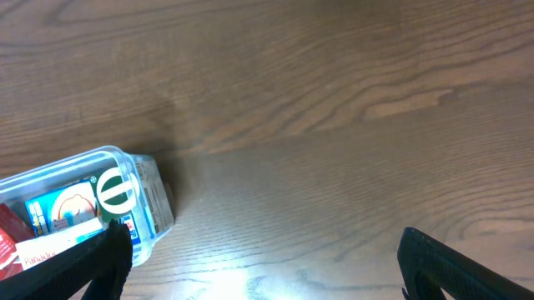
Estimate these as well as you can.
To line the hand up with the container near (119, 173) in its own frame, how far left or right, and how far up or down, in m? 0.168 metres left, then 0.084 metres down
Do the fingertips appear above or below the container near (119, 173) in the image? below
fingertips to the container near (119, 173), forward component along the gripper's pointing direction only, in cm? around 19.8 centimetres
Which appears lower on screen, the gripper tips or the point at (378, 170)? the gripper tips
